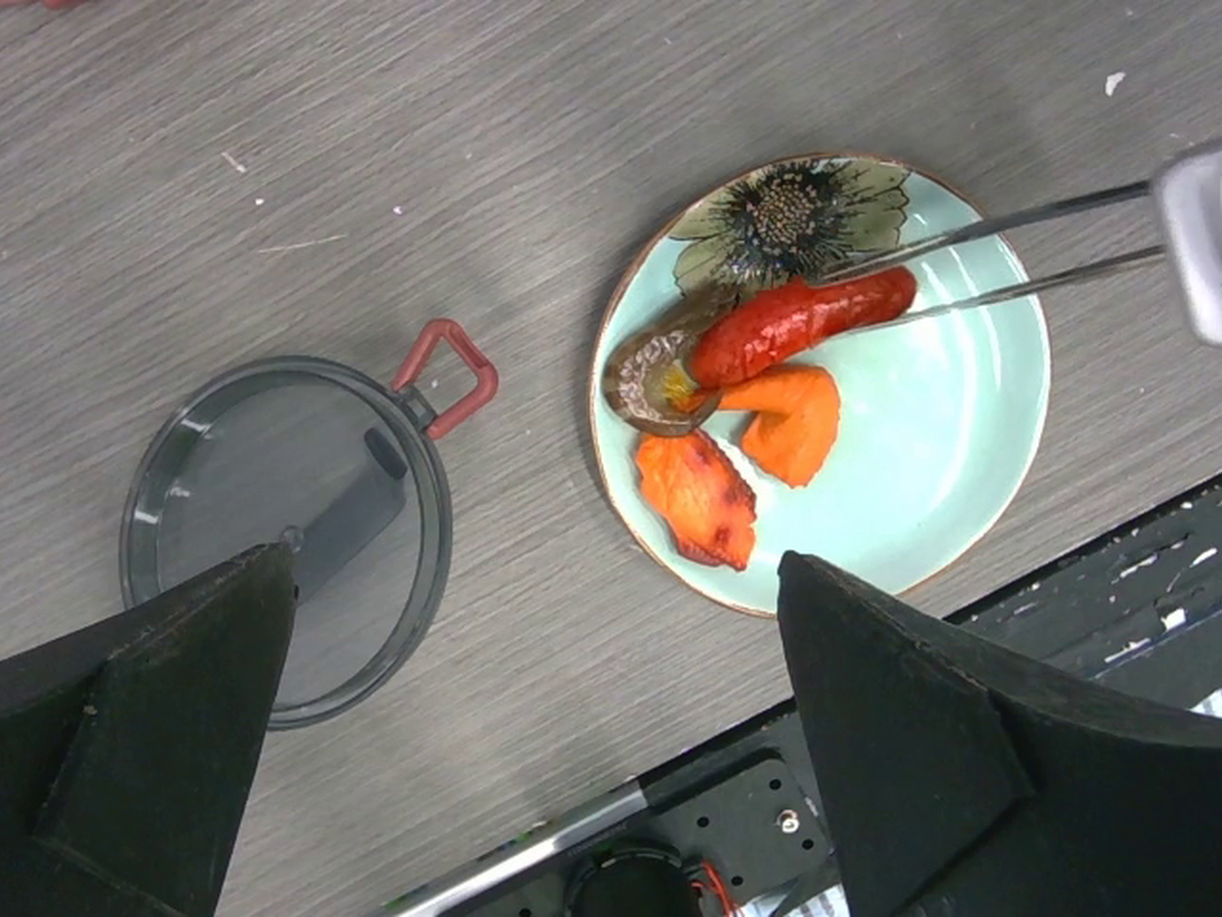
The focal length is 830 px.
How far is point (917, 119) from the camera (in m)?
0.346
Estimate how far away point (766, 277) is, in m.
0.347
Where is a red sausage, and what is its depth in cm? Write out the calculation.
Position in the image: (799, 314)
Opposite edges: (688, 363), (910, 271)
Size in the image = √((910 - 688)² + (363 - 271)²) = 240 px
Physical size ≈ 9.3 cm
Depth = focal length × physical size / size in the image = 830 × 9.3 / 240 = 32.2 cm
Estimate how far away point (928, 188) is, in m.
0.331
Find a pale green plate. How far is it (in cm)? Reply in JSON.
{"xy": [944, 377], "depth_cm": 36.4}
